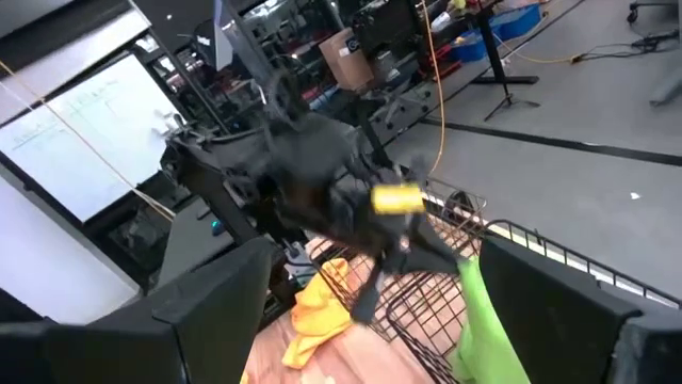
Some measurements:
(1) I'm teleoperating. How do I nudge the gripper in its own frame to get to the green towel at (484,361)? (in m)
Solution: right by 0.130 metres; down by 0.229 metres; forward by 0.175 metres
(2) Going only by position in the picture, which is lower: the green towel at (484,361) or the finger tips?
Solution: the green towel at (484,361)
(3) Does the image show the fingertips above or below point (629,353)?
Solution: above
